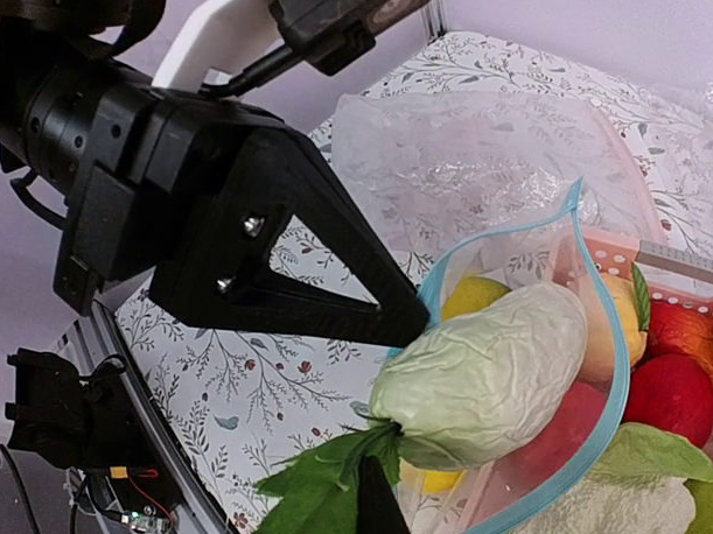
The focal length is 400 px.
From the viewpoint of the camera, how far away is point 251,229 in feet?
0.371

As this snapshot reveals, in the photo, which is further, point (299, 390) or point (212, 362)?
point (212, 362)

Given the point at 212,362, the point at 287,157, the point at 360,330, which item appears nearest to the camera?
the point at 287,157

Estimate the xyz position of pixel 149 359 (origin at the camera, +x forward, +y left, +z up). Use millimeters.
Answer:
(395, 230, -103)

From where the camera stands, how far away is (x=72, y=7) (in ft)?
0.296

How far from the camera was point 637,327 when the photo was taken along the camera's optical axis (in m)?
0.213

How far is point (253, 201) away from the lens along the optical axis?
0.349 ft

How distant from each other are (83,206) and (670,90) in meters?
0.640

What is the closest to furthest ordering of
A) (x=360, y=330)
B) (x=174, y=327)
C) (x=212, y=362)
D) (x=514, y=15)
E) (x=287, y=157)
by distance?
1. (x=287, y=157)
2. (x=360, y=330)
3. (x=212, y=362)
4. (x=174, y=327)
5. (x=514, y=15)

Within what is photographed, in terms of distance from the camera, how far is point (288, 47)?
100 mm

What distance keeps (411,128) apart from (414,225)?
15.4 centimetres

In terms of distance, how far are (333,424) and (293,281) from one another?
203mm

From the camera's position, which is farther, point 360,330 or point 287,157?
point 360,330

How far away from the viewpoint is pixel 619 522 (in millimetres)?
126

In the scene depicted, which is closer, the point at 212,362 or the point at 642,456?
the point at 642,456

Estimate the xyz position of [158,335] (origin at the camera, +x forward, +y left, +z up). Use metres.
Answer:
(0.409, 0.225, -0.077)

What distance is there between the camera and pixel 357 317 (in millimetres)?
126

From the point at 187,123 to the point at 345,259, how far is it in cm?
6.0

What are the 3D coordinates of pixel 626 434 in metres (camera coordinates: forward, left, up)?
(0.148, -0.129, -0.079)

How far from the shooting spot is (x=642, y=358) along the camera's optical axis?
0.234m

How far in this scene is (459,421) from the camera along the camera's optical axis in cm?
10.3

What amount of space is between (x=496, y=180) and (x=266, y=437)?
1.112ft

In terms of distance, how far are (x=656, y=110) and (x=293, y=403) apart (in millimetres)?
559
